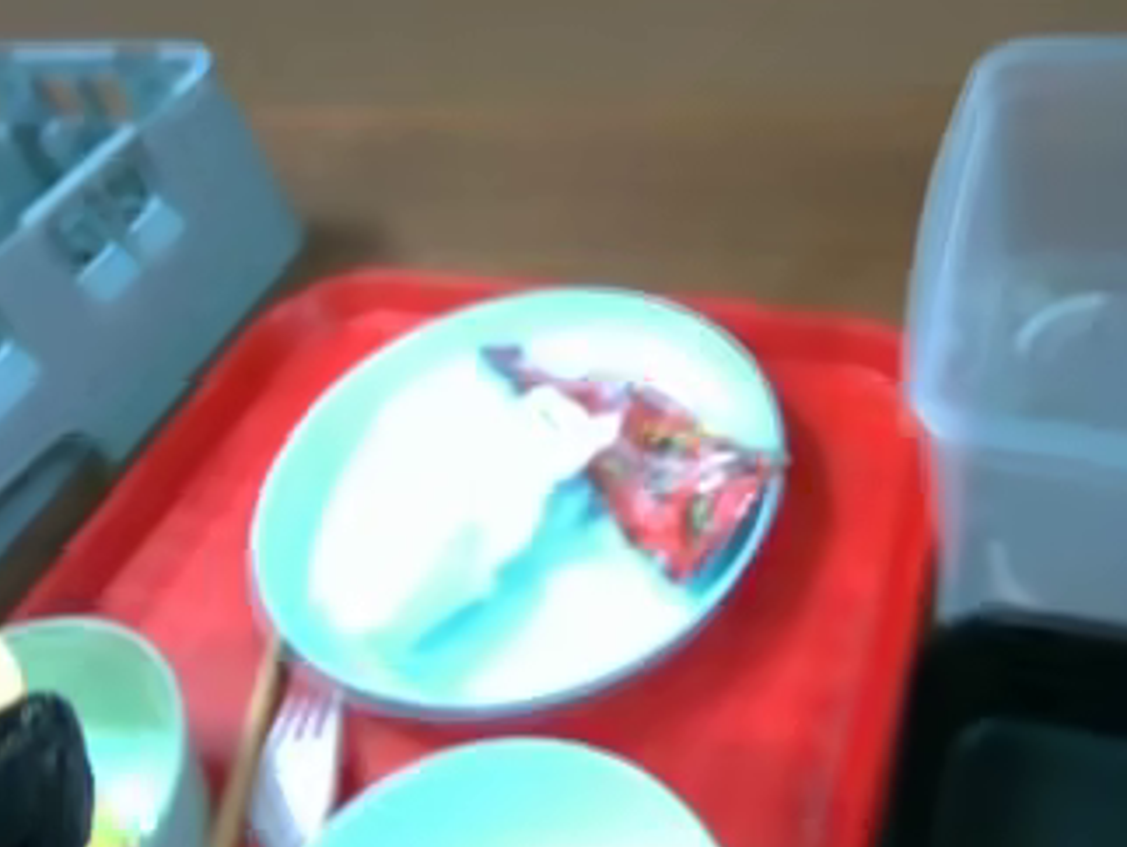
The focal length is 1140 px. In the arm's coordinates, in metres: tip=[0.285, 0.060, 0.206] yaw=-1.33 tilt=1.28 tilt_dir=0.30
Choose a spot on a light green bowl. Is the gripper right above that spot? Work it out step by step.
Light green bowl: at (89, 659)
Spot straight below the gripper: below the picture
Gap right in the picture ≈ -0.199 m
Gap up in the picture ≈ 0.142 m
Picture right, in the arm's axes = (cos(yaw), sin(yaw)) = (cos(-1.33), sin(-1.33)) = (0.238, -0.971)
Picture up, in the arm's axes = (-sin(yaw), cos(yaw)) = (0.971, 0.238)
Move = gap right × picture right + gap up × picture up = -0.199 × (0.238, -0.971) + 0.142 × (0.971, 0.238) = (0.091, 0.227) m
Goal = tip + move = (0.285, 0.060) + (0.091, 0.227) = (0.376, 0.287) m
Distance to move = √(0.091² + 0.227²) = 0.245 m
Lined up (within 0.02 m)? 0.245 ≥ 0.02, so no
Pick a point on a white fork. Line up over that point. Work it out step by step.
White fork: at (299, 782)
Spot straight below the gripper: below the picture
Gap right in the picture ≈ -0.137 m
Gap up in the picture ≈ 0.113 m
Picture right, in the arm's axes = (cos(yaw), sin(yaw)) = (cos(-1.33), sin(-1.33)) = (0.238, -0.971)
Picture up, in the arm's axes = (-sin(yaw), cos(yaw)) = (0.971, 0.238)
Move = gap right × picture right + gap up × picture up = -0.137 × (0.238, -0.971) + 0.113 × (0.971, 0.238) = (0.077, 0.160) m
Goal = tip + move = (0.285, 0.060) + (0.077, 0.160) = (0.362, 0.220) m
Distance to move = √(0.077² + 0.160²) = 0.178 m
Lined up already (within 0.02 m)? 0.178 ≥ 0.02, so no
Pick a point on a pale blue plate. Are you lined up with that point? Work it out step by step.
Pale blue plate: at (383, 463)
Spot straight below the gripper: below the picture
Gap right in the picture ≈ -0.133 m
Gap up in the picture ≈ 0.238 m
Picture right, in the arm's axes = (cos(yaw), sin(yaw)) = (cos(-1.33), sin(-1.33)) = (0.238, -0.971)
Picture up, in the arm's axes = (-sin(yaw), cos(yaw)) = (0.971, 0.238)
Move = gap right × picture right + gap up × picture up = -0.133 × (0.238, -0.971) + 0.238 × (0.971, 0.238) = (0.199, 0.186) m
Goal = tip + move = (0.285, 0.060) + (0.199, 0.186) = (0.484, 0.246) m
Distance to move = √(0.199² + 0.186²) = 0.272 m
Lined up (within 0.02 m)? 0.272 ≥ 0.02, so no
